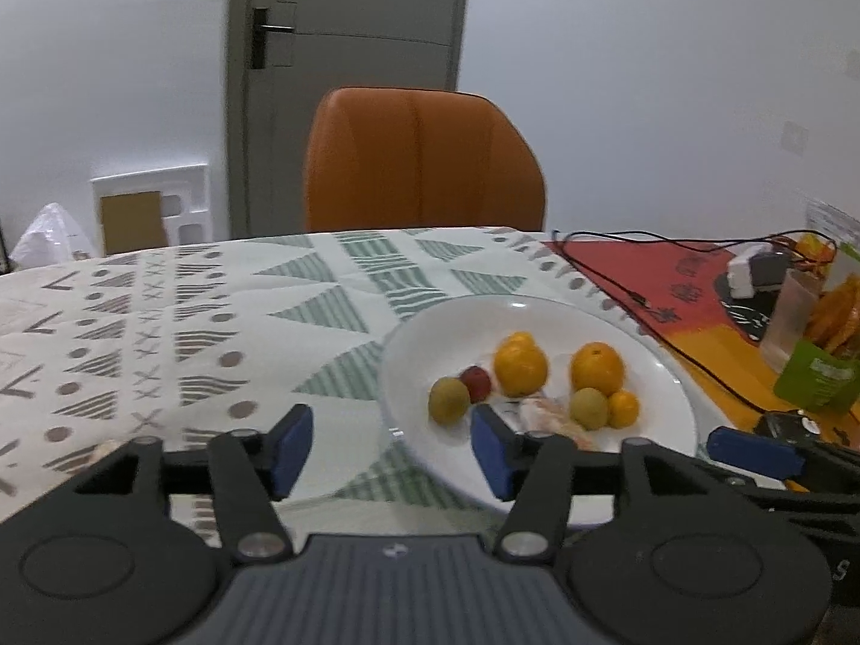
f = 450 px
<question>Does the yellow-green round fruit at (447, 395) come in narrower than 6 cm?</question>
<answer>Yes.</answer>
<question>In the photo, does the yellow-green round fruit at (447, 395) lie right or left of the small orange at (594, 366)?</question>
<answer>Left.</answer>
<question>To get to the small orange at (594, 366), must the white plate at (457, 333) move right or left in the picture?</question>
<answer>Right.</answer>
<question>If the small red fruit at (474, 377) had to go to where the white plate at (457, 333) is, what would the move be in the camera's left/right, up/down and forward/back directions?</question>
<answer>Left 0.6 cm; up 2.6 cm; forward 3.6 cm.</answer>
